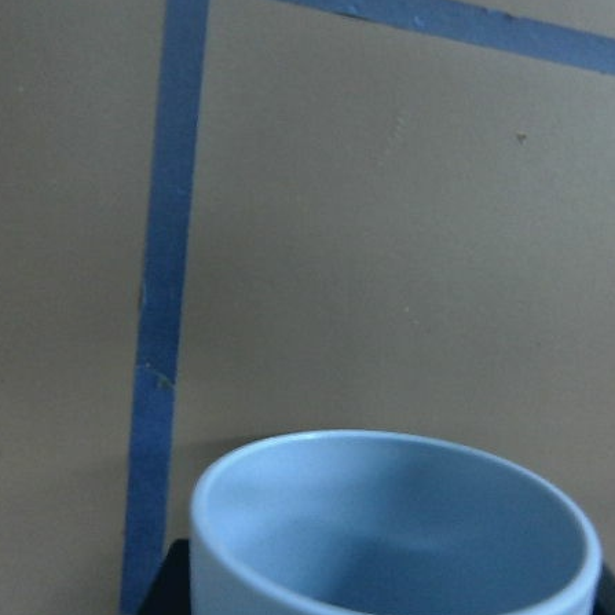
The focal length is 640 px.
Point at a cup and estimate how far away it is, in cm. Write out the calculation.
Pixel: (343, 541)
Opposite edges: (191, 542), (597, 542)
Apparent size = 597 − 191 = 406 px
Physical size ≈ 8.8 cm
Distance = focal length × physical size ÷ apparent size = 640 × 8.8 ÷ 406 = 13.9 cm
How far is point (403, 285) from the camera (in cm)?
17.3
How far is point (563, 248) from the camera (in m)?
0.184
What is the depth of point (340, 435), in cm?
15.8
